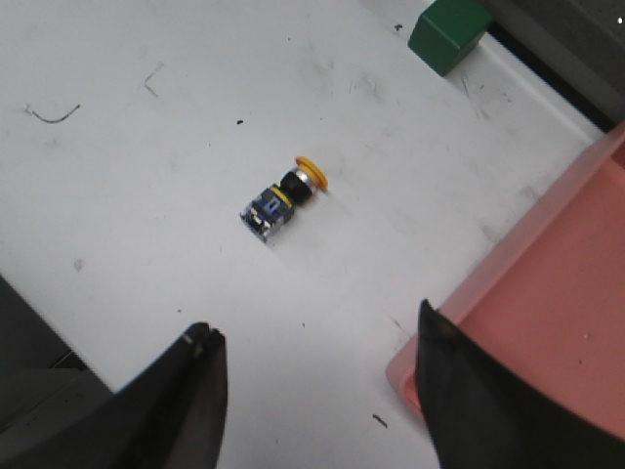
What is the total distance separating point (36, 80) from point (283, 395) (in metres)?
0.357

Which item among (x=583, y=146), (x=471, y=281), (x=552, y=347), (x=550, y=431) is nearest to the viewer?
(x=550, y=431)

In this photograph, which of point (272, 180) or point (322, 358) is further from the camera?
point (272, 180)

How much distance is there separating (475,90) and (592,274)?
0.198m

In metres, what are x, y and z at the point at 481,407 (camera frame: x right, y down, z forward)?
(0.027, 0.029, 0.076)

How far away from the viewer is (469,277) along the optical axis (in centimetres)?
41.4

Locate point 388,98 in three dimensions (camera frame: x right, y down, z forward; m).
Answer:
(0.075, -0.119, 0.458)

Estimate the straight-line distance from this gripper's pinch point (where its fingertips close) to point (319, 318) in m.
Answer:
0.304

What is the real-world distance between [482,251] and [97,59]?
1.294 ft

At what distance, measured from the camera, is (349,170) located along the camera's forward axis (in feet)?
1.455

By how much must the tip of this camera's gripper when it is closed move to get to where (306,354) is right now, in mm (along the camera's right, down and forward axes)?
(-6, 80, 293)

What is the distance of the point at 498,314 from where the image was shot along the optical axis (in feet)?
1.378

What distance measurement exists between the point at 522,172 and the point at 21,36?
48.1 centimetres

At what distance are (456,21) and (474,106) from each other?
81mm

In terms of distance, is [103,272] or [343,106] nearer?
[103,272]

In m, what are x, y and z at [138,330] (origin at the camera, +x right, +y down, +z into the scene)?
(-0.144, 0.090, 0.405)

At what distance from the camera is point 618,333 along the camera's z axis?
42.2 cm

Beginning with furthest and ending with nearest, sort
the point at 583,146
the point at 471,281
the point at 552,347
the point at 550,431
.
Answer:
1. the point at 583,146
2. the point at 552,347
3. the point at 471,281
4. the point at 550,431

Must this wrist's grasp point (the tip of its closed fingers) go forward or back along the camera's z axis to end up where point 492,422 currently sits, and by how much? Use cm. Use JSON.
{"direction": "back", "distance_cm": 4.5}

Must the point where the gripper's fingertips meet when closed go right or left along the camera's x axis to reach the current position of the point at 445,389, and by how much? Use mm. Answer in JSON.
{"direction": "right", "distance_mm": 23}

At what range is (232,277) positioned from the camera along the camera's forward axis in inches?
16.47

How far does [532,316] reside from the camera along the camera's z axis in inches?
16.57

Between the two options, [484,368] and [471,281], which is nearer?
[484,368]

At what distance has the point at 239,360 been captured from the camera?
40.5 centimetres

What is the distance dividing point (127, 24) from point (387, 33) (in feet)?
0.812

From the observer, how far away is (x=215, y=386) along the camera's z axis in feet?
0.341

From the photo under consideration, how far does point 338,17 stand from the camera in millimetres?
471
